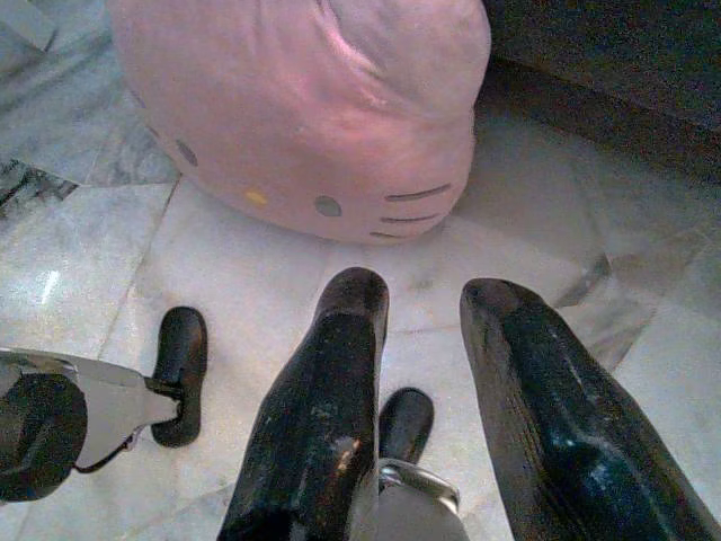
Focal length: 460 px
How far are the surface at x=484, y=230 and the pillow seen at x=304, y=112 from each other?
Estimated: 34.3 cm.
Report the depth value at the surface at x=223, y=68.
40.9 cm or so.
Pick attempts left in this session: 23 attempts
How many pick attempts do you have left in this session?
I have 23 pick attempts left in this session.
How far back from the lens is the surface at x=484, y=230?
About 64.6 cm.
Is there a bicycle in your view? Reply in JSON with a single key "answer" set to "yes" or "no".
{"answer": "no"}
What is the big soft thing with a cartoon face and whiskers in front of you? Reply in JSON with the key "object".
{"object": "plush cushion"}
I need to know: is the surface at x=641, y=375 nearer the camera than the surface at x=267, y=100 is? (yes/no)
No.
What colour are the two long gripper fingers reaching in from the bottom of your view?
Shiny black
